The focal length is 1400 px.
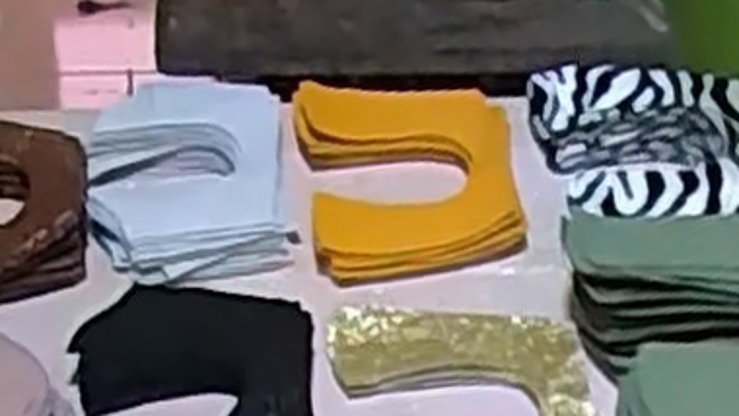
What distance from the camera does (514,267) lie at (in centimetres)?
87.4

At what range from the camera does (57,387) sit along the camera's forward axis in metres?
0.766

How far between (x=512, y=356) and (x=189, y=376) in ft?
0.594

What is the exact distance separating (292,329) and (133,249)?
12.3 cm

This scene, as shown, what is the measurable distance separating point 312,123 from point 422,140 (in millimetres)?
74

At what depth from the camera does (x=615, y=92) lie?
0.932m

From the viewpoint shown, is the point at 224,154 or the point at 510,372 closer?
the point at 510,372

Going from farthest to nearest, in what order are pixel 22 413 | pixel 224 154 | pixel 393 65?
pixel 393 65
pixel 224 154
pixel 22 413

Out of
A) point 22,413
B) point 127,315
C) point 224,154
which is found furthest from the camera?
point 224,154

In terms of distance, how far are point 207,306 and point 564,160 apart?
279mm

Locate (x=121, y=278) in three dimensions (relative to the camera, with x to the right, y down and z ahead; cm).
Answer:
(-14.9, 4.3, 83.8)

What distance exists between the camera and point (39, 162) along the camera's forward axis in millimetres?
902

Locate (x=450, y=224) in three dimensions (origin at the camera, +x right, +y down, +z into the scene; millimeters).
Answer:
(49, 10, 875)

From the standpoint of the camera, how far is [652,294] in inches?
30.27

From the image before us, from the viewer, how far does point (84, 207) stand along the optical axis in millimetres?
862

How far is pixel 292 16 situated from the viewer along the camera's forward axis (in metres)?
1.142

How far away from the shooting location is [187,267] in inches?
32.94

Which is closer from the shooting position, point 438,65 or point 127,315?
point 127,315

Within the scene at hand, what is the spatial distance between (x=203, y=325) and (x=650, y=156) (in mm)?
330

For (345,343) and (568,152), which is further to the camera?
(568,152)

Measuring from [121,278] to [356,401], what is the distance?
0.546 ft

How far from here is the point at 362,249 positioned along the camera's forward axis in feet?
2.804

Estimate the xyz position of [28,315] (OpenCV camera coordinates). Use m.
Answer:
(-0.207, 0.066, 0.836)
